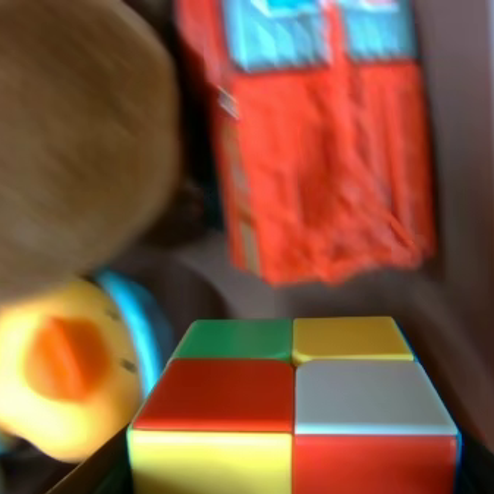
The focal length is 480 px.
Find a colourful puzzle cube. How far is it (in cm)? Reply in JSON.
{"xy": [276, 444], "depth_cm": 7.3}
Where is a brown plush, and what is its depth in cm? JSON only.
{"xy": [6, 148], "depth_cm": 11.3}
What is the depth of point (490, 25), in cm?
18.8
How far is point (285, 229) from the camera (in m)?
0.11
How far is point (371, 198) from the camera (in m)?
0.11
